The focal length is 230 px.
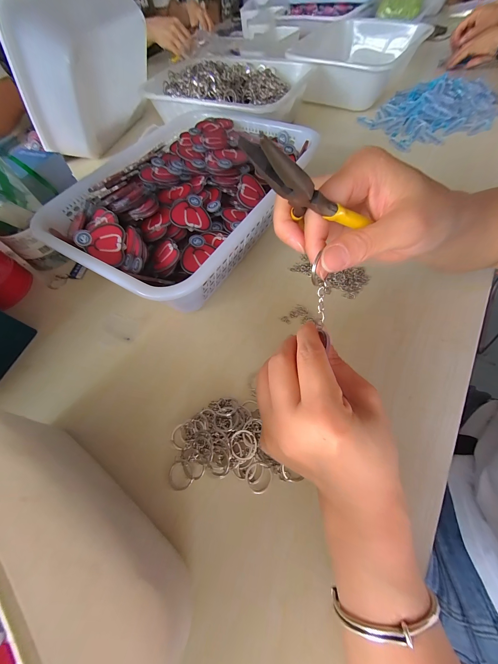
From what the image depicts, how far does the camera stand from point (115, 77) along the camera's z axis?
0.501 metres

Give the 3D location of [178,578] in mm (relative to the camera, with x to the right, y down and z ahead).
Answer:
(-48, 167, 157)

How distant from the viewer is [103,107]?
0.497m

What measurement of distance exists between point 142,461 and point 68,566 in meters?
0.124

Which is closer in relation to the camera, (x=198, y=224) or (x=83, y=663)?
(x=83, y=663)

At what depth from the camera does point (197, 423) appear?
0.776ft

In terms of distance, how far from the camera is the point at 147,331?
293 millimetres

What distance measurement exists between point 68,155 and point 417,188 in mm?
685

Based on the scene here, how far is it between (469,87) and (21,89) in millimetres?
861

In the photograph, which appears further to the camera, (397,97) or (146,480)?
(397,97)

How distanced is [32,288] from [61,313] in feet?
0.286

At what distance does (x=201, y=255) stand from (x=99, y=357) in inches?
6.87

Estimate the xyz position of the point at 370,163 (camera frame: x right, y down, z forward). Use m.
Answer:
(0.068, -0.095, 0.130)

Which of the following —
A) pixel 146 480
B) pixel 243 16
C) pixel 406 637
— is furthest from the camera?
pixel 243 16

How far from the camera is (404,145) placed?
45.3 cm

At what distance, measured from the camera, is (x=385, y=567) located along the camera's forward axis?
12.7 centimetres

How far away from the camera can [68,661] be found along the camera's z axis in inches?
2.86

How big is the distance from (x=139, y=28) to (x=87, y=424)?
2.530 ft

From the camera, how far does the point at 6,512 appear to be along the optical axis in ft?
0.317

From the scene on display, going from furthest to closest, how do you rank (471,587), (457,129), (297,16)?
1. (297,16)
2. (457,129)
3. (471,587)

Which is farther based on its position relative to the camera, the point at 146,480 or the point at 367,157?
the point at 146,480

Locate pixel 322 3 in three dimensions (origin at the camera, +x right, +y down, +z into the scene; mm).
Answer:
(222, -999, 707)

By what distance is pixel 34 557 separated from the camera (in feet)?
0.293
